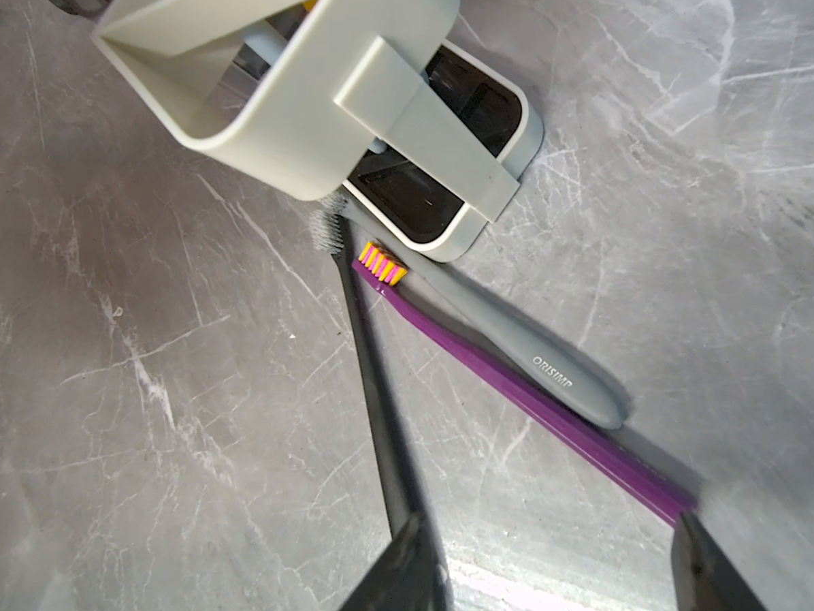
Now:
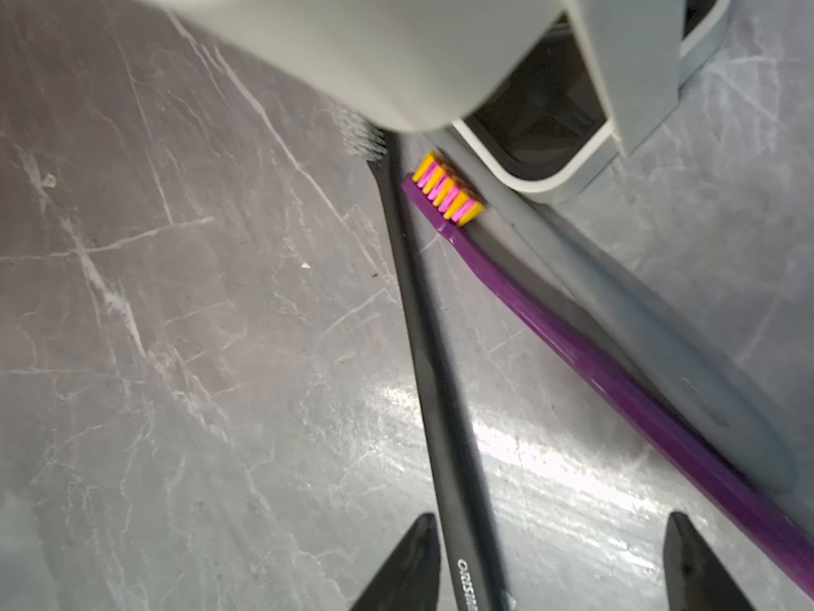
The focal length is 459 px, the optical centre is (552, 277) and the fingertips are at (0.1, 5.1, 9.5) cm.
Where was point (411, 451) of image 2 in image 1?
[366, 461]
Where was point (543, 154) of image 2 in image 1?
[436, 228]
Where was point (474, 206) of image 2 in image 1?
[399, 270]
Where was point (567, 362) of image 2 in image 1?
[468, 367]
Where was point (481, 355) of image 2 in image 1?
[412, 376]
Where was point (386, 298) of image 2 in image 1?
[347, 348]
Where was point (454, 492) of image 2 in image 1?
[394, 481]
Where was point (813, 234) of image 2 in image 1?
[612, 249]
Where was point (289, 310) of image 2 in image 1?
[280, 371]
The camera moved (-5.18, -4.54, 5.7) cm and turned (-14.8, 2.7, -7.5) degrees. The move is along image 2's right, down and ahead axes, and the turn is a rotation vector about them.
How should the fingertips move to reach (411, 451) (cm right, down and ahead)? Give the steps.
Match in image 1: (366, 461)
Lens distortion: small
With the camera's turn undone = (366, 461) rotated by (14.8, -2.7, 7.5) degrees = (338, 311)
Disparity in y = 311 - 451 = -140 px
Pixels from centre = 311 - 277 = 34 px
Depth = (focal length * move down - pixels from centre * move ahead) / disparity = (459 * (-4.54) - 34 * 5.7) / (-140) = (-2083.86 - 193.8) / (-140) = -2277.66 / (-140) = 16.3 cm
Right of the camera ≈ -5.0 cm
Down from the camera ≈ 5.8 cm
From the fingertips = (right, down, depth) - fingertips = (-5.0, 5.8, 16.3) - (0.1, 5.1, 9.5) = (-5.1, 0.7, 6.8) cm
Between the fingers? no
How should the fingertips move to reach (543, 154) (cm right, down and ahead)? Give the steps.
Match in image 1: (436, 228)
Lens distortion: small
With the camera's turn undone = (436, 228) rotated by (14.8, -2.7, 7.5) degrees = (420, 83)
Disparity in x = 420 - 543 = -123 px
Pixels from centre = 420 - 552 = -132 px
Depth = (focal length * move right - pixels from centre * move ahead) / disparity = (459 * (-5.18) - (-132) * 5.7) / (-123) = (-2377.62 - (-752.4)) / (-123) = -1625.22 / (-123) = 13.2 cm
Right of the camera ≈ -0.2 cm
Down from the camera ≈ -3.3 cm
From the fingertips = (right, down, depth) - fingertips = (-0.2, -3.3, 13.2) - (0.1, 5.1, 9.5) = (-0.3, -8.4, 3.7) cm
Between the fingers? no
